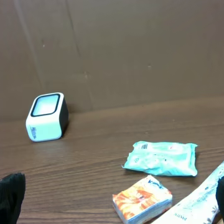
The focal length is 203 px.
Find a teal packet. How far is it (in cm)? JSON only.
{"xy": [161, 157], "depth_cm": 35.4}
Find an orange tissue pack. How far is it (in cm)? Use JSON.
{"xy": [142, 199], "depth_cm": 27.7}
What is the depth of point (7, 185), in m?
0.082
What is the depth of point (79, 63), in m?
0.616
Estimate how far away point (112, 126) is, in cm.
54.0
